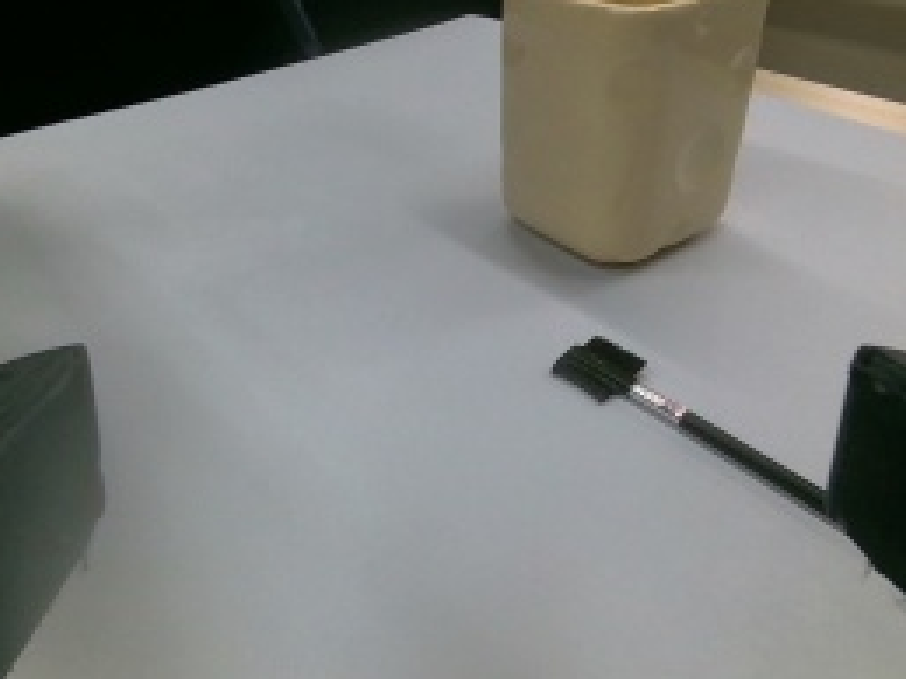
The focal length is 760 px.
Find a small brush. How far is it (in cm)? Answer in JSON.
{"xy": [599, 365], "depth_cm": 27.0}
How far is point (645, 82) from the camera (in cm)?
27.3
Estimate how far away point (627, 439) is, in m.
0.246
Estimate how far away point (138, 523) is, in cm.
23.3
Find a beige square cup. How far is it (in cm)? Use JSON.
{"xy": [627, 22], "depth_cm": 26.1}
